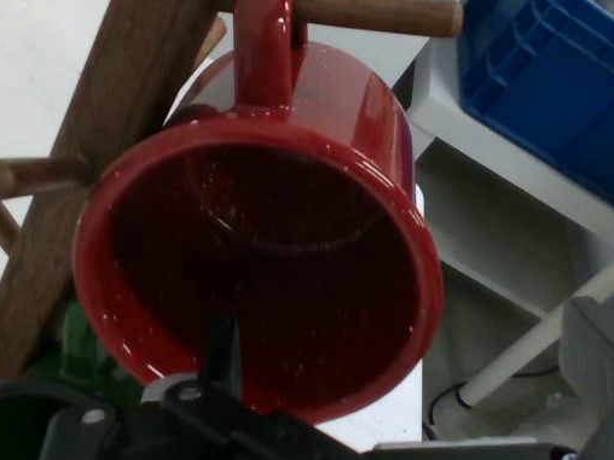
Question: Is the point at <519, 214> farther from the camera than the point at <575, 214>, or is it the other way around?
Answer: point at <519, 214>

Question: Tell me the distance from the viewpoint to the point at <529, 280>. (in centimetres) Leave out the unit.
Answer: 140

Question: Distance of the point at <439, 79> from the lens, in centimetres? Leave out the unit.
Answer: 118

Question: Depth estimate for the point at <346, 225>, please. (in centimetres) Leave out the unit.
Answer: 25

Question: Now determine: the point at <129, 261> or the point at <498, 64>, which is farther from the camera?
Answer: point at <498, 64>

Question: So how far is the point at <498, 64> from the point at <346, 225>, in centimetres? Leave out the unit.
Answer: 92

